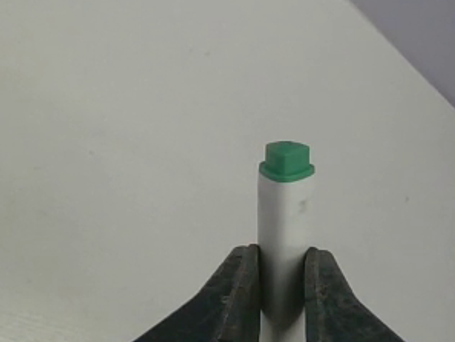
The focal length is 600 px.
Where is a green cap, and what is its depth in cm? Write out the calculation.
Position in the image: (288, 158)
Endpoints: (264, 161), (308, 161)
Apparent size = 308 - 264 = 44 px
Physical size: about 1.0 cm
Distance = focal length * physical size / apparent size = 600 * 1.0 / 44 = 13.6 cm
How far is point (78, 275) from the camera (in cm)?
38.5
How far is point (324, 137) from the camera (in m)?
0.608
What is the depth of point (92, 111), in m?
0.416
